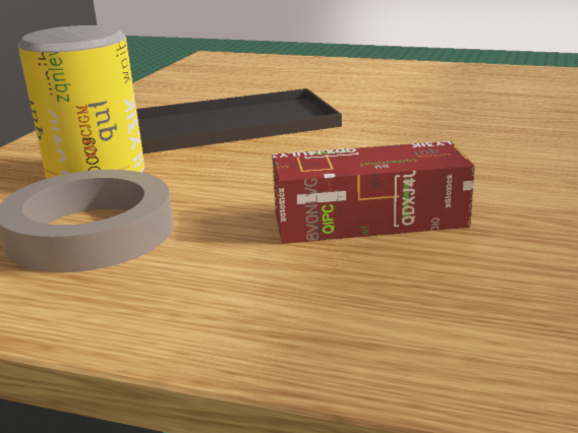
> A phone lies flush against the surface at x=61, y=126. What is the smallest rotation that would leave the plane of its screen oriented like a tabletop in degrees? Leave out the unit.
90
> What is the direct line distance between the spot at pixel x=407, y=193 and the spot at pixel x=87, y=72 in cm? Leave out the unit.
24
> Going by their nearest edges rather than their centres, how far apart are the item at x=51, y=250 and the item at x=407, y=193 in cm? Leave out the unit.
7
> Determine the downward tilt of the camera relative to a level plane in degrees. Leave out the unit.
25
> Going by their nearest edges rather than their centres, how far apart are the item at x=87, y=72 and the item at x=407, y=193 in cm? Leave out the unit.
13
